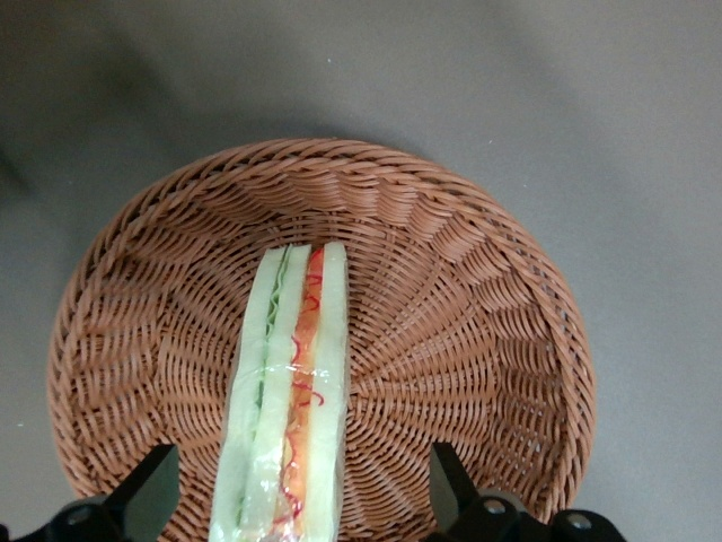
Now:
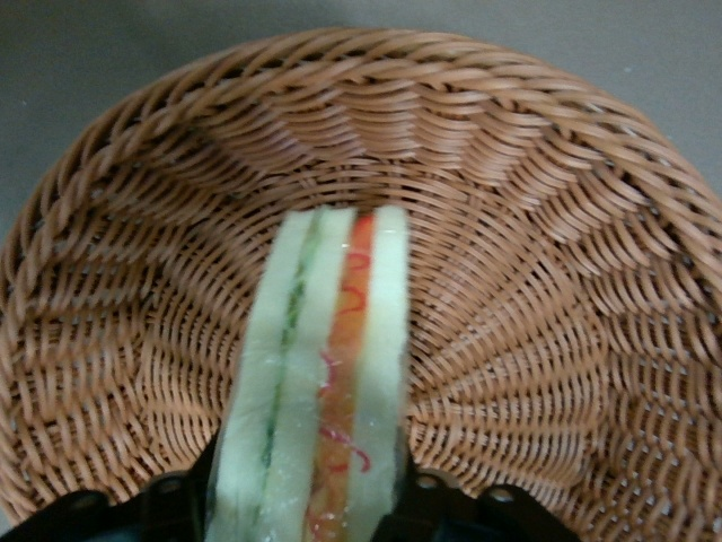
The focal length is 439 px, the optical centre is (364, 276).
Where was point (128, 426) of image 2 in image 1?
[149, 414]
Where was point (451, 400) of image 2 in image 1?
[384, 379]
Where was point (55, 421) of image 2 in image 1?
[99, 408]
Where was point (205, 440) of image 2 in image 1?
[208, 422]
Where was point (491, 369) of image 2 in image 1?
[410, 355]
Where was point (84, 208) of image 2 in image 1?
[121, 257]
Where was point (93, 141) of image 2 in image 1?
[129, 214]
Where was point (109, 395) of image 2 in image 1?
[136, 390]
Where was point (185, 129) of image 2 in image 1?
[188, 202]
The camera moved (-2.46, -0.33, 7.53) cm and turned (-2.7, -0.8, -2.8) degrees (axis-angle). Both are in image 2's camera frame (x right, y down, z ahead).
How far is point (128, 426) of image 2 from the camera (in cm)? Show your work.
In image 1: (149, 414)
Lens distortion: small
Corrected for the turn = (149, 414) rotated by (2.7, 0.8, 2.8) degrees = (153, 381)
Disparity in y = 381 - 426 = -45 px
Pixels from centre = 381 - 276 = 105 px
Depth = (focal length * move down - pixels from centre * move ahead) / disparity = (439 * (-0.33) - 105 * 7.53) / (-45) = (-144.87 - 790.65) / (-45) = -935.52 / (-45) = 20.8 cm
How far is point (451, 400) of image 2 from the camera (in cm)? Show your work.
In image 1: (384, 379)
Lens distortion: small
Corrected for the turn = (384, 379) rotated by (2.7, 0.8, 2.8) degrees = (385, 358)
Disparity in x = 385 - 451 = -66 px
Pixels from centre = 385 - 364 = 21 px
Depth = (focal length * move right - pixels from centre * move ahead) / disparity = (439 * (-2.46) - 21 * 7.53) / (-66) = (-1079.94 - 158.13) / (-66) = -1238.07 / (-66) = 18.8 cm
